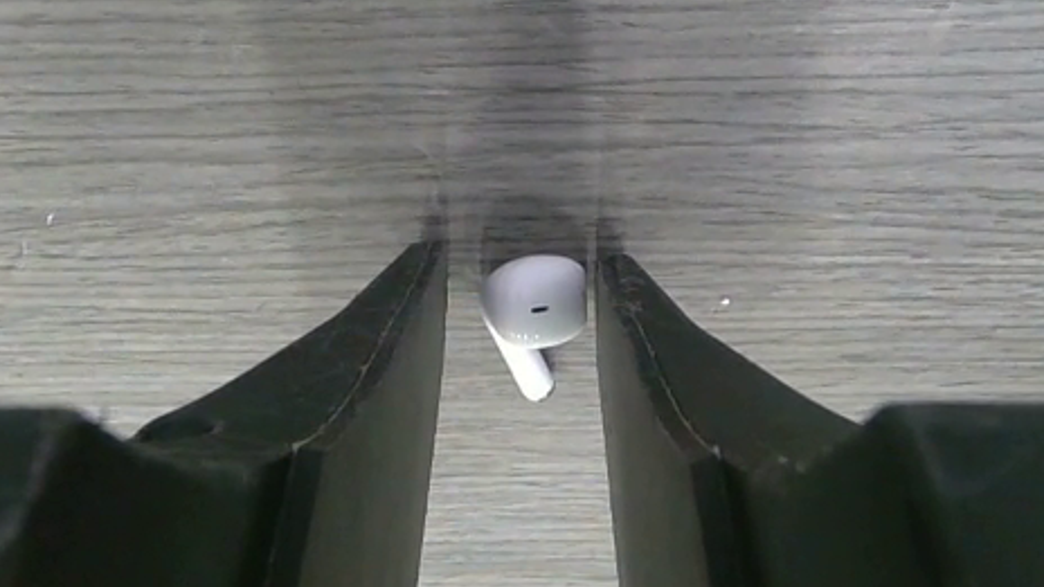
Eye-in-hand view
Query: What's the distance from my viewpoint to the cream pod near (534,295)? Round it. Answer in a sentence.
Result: The image puts the cream pod near (534,295) at a depth of 14 centimeters.
